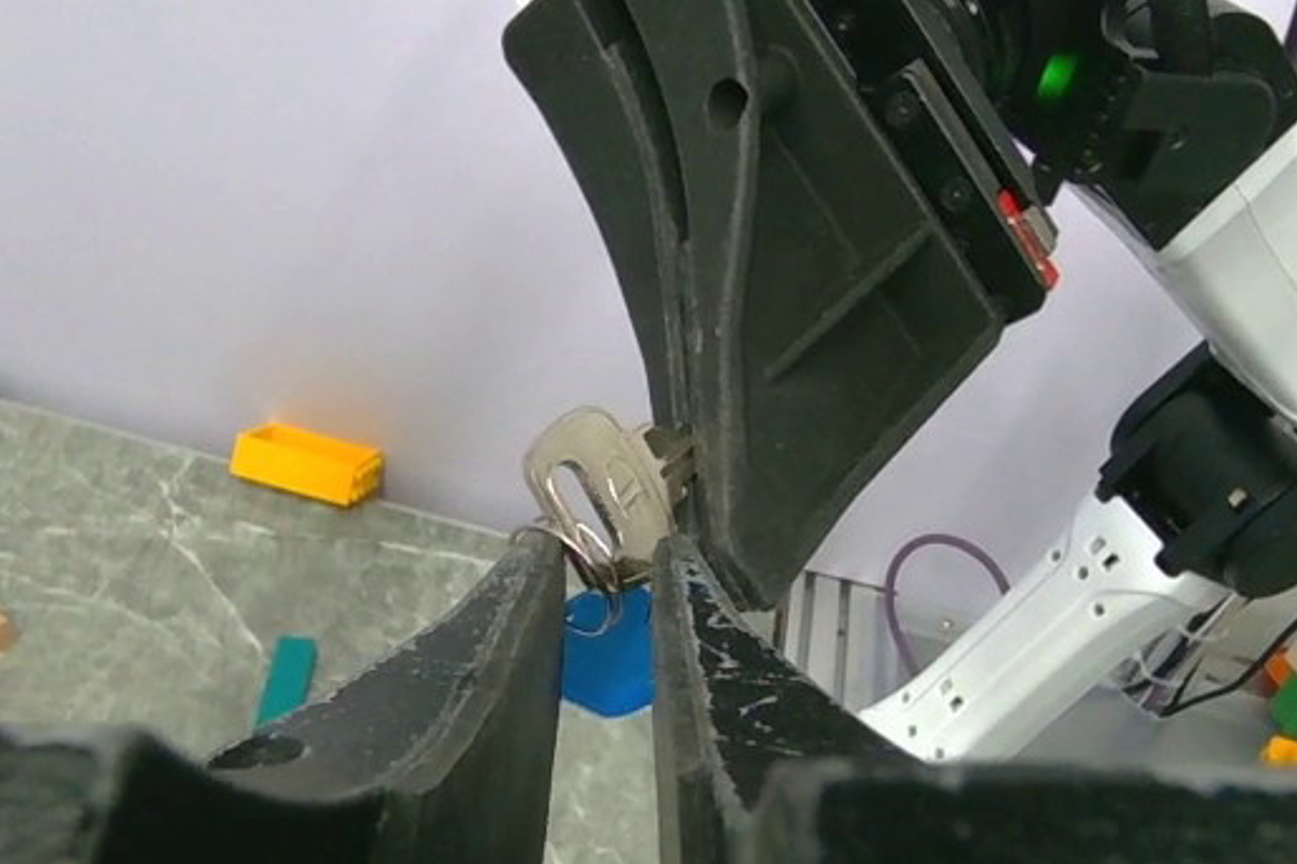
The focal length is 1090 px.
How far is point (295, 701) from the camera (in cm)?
70.4
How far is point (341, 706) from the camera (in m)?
0.086
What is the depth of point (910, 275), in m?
0.196
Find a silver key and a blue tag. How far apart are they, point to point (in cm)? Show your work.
Silver key: pixel (628, 467), depth ≈ 15.2 cm
Blue tag: pixel (605, 683), depth ≈ 15.5 cm
Gap across the image ≈ 3.1 cm
Depth gap = 15.5 − 15.2 = 0.3 cm
Total distance = √(gap across the image² + depth gap²) = √(3.1² + 0.3²) = 3.1 cm
